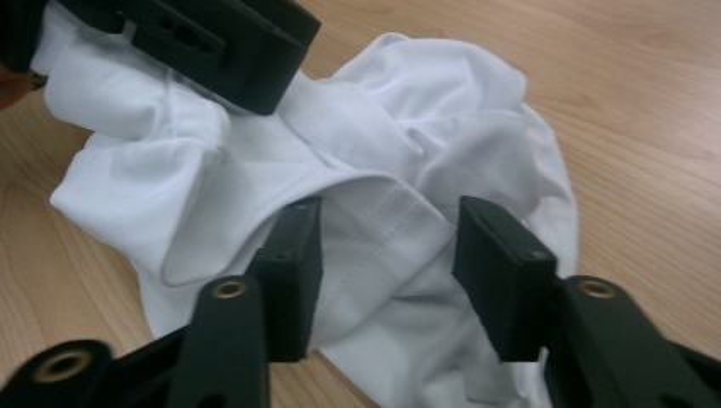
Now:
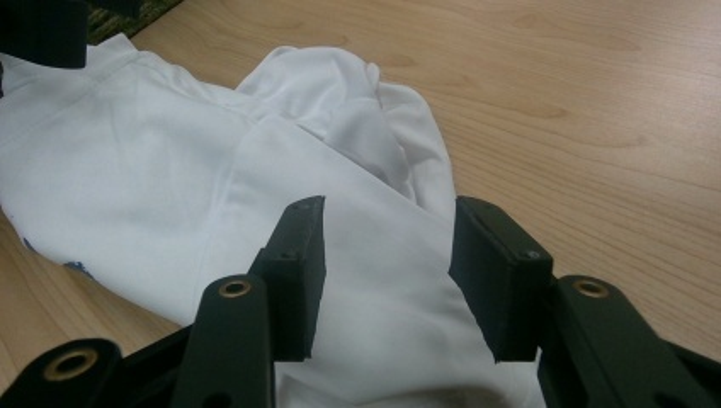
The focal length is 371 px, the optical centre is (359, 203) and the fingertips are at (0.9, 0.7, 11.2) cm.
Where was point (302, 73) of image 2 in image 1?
[422, 68]
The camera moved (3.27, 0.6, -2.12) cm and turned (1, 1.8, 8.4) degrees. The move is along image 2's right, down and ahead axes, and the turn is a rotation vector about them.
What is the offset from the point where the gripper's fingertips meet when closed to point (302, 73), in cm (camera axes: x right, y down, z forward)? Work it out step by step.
Match in image 1: (422, 68)
Lens distortion: small
Without the rotation = (422, 68) rotated by (-1, -1.8, -8.4) degrees = (390, 69)
Parallax in x = 390 - 302 = 88 px
Pixels from centre = 390 - 359 = 31 px
Depth = (focal length * move right - pixels from centre * move ahead) / parallax = (371 * 3.27 - 31 * (-2.12)) / 88 = (1213.17 - (-65.72)) / 88 = 1278.89 / 88 = 14.5 cm
Right of the camera = (x - centre x) * depth / focal length = (302 - 359) * 14.5 / 371 = -2.2 cm
Down from the camera = (y - centre y) * depth / focal length = (73 - 203) * 14.5 / 371 = -5.1 cm
Offset = (right, down, depth) - fingertips = (-2.2, -5.1, 14.5) - (0.9, 0.7, 11.2) = (-3.1, -5.8, 3.3) cm
Is that point where the fingertips would close? no
